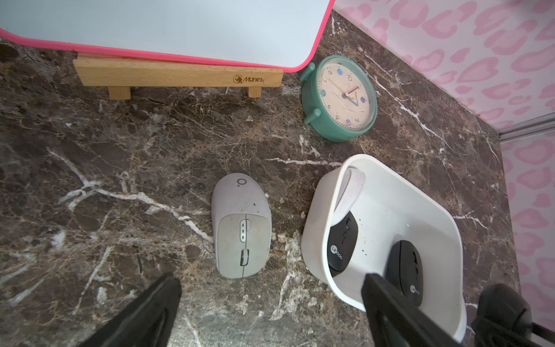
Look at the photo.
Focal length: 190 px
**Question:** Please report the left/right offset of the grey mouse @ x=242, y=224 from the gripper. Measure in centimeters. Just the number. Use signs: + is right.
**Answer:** -3.0

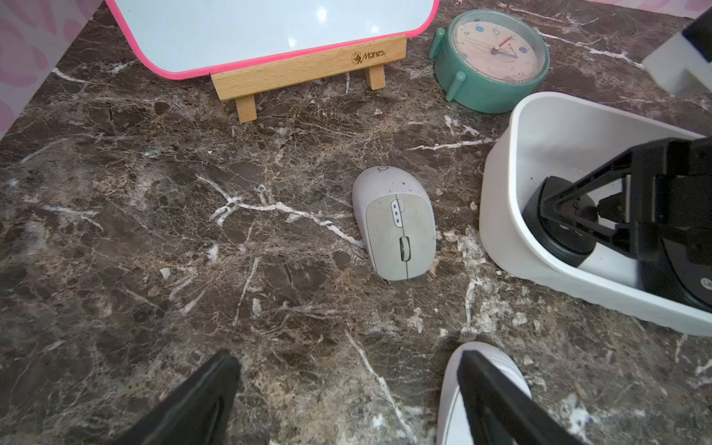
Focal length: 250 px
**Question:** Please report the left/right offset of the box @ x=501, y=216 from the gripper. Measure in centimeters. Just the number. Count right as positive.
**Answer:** +12.0

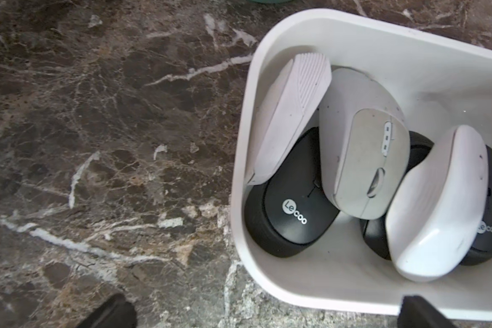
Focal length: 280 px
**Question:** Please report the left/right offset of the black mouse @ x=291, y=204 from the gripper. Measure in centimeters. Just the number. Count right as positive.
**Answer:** +1.7

